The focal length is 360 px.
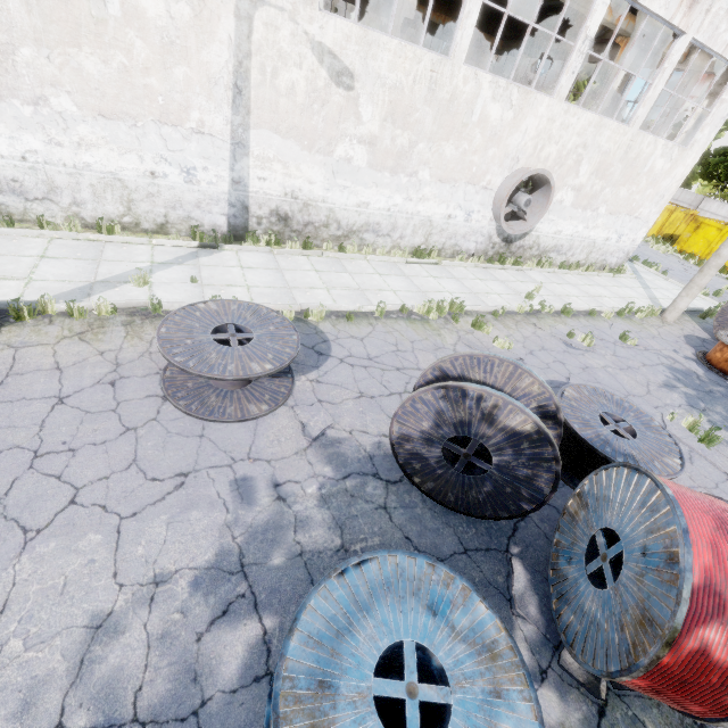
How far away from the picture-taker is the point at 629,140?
1352 cm

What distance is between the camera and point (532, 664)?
3871 mm

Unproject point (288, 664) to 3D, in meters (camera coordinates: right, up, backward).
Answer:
(-0.56, -2.25, -2.72)

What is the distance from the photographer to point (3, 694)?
286 cm

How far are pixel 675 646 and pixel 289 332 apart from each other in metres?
5.60

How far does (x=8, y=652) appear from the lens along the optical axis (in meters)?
3.04

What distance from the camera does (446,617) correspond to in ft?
10.6

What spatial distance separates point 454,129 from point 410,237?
3.34 metres

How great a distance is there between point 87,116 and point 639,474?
11595mm

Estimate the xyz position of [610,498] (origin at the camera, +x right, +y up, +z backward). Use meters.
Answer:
(2.77, -1.52, -4.09)

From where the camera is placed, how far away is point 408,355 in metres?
7.97

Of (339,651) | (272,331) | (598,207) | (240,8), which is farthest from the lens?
(598,207)

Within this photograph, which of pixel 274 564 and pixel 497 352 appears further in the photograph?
pixel 497 352

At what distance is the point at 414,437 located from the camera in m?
4.81

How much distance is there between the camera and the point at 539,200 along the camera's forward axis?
13.5 m

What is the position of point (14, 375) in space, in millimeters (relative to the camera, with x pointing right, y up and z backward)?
(-4974, -170, -5176)

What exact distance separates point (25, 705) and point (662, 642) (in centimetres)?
501

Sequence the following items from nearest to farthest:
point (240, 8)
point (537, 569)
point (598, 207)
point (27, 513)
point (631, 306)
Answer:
1. point (27, 513)
2. point (537, 569)
3. point (240, 8)
4. point (631, 306)
5. point (598, 207)

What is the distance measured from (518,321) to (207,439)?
359 inches

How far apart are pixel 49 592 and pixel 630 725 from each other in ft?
19.1

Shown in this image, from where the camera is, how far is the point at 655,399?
9008mm

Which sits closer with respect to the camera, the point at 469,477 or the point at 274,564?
the point at 274,564

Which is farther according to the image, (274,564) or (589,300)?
(589,300)
